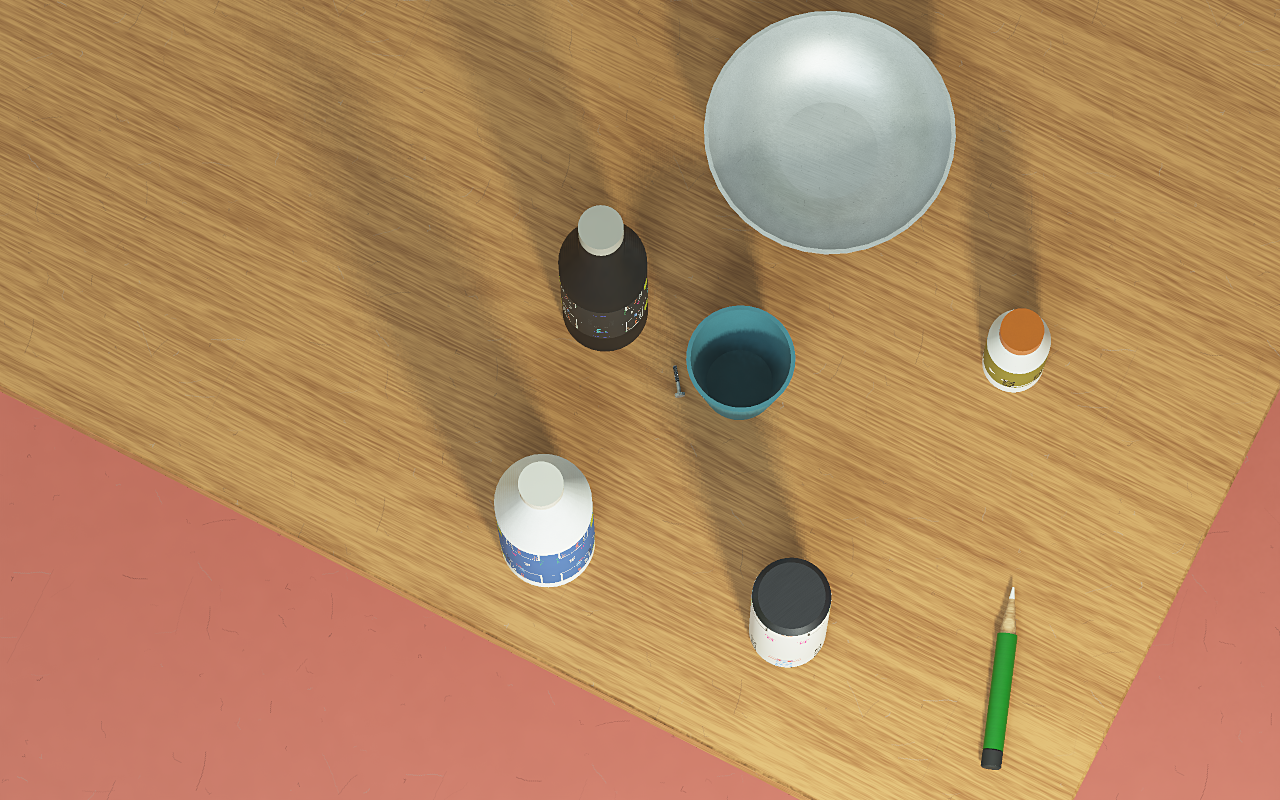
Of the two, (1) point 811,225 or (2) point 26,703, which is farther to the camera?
(2) point 26,703

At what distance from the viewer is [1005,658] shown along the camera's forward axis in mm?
3517

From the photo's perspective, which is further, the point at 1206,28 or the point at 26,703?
the point at 26,703

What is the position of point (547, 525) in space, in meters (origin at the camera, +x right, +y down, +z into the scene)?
(-0.061, 0.083, 3.391)

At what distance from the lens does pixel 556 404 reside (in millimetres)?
3572

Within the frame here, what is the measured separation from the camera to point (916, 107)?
3596 millimetres

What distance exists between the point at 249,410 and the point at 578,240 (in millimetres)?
301

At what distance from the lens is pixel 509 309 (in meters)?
3.587

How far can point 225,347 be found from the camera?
11.753ft

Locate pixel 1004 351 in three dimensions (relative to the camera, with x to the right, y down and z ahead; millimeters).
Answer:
(248, -33, 3495)

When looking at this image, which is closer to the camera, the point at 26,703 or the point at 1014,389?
the point at 1014,389

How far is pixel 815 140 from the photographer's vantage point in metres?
3.608

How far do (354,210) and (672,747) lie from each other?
74.3cm

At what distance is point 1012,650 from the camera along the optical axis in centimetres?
352.0

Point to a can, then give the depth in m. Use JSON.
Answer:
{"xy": [789, 612], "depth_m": 3.403}

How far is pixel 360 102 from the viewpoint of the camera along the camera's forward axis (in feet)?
11.878

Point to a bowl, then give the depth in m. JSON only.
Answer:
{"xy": [829, 132], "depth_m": 3.609}

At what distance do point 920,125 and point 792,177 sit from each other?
0.097 m

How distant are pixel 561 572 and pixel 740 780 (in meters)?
0.710
